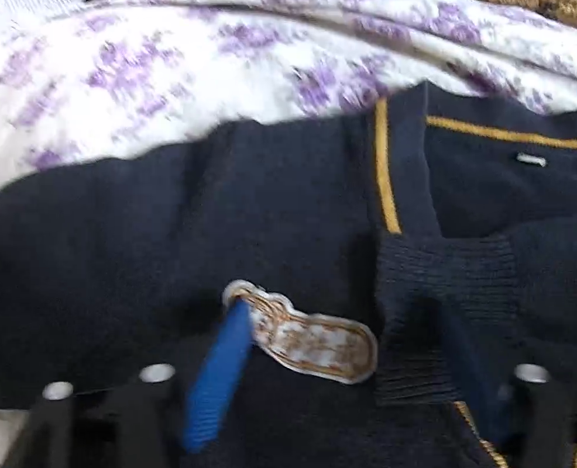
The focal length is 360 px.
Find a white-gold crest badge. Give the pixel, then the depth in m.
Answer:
(313, 345), 0.114 m

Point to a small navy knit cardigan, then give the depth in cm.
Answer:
(114, 251), 13.9 cm

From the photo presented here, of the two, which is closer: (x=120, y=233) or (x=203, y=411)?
(x=203, y=411)

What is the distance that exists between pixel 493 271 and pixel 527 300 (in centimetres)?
1.7

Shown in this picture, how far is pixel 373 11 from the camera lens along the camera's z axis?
18.6 centimetres

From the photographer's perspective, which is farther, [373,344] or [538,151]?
[538,151]

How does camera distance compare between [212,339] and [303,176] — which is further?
[303,176]

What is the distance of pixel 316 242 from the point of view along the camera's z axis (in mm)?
133

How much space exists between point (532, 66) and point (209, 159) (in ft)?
0.60

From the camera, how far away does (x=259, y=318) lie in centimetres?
12.0

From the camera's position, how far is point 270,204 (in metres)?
0.14

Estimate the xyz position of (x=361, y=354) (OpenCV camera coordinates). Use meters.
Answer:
(0.023, 0.040, 0.110)

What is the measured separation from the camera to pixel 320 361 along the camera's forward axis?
4.37 inches

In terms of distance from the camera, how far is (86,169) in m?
0.16

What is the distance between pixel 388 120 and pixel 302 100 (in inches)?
1.93

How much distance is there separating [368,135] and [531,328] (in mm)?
105

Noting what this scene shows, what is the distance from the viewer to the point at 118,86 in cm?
20.1

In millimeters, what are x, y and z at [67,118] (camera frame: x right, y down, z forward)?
(-143, -68, 187)

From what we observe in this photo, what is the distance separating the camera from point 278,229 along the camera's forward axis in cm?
13.7
